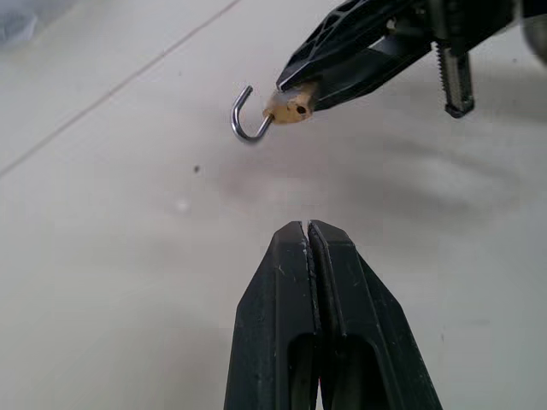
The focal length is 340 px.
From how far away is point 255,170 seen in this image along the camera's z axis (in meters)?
0.177

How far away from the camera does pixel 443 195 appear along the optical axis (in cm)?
17.4

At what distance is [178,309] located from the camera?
0.429 ft

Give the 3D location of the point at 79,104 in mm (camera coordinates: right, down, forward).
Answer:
(-122, -64, 210)

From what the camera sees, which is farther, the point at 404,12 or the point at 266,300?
the point at 404,12

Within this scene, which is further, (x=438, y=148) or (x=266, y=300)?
(x=438, y=148)

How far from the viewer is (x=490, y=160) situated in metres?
0.189

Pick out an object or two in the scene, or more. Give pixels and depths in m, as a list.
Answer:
- padlock (290, 106): 0.142 m

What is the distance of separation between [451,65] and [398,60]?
0.070ft

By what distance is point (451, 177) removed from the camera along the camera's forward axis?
0.181 metres

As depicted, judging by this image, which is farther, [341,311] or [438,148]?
[438,148]

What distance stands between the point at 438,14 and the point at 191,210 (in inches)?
5.12

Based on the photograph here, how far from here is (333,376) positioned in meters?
0.061

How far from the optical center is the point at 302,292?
0.215 ft

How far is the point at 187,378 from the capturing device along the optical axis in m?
0.110

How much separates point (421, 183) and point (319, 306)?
13.5cm

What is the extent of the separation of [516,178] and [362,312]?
171 millimetres

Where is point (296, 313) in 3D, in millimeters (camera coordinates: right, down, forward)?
(4, 20, 62)
